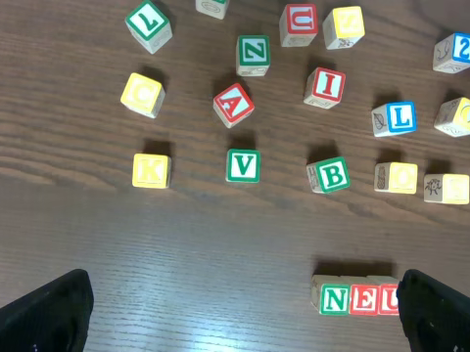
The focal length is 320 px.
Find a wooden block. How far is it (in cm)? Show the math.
Pixel: (456, 50)
Edge pixels: (456, 33), (456, 72)
Span in pixels = 72 − 33 = 39 px
Actual span ≈ 4.1 cm
Depth = focal length × actual span ÷ span in pixels = 320 × 4.1 ÷ 39 = 33.6 cm
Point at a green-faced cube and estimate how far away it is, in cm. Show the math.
Pixel: (252, 48)
Edge pixels: (253, 35), (253, 75)
Span in pixels = 75 − 35 = 40 px
Actual span ≈ 3.7 cm
Depth = focal length × actual span ÷ span in pixels = 320 × 3.7 ÷ 40 = 29.6 cm
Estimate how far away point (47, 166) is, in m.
0.310
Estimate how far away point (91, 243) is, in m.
0.313
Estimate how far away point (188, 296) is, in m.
0.322
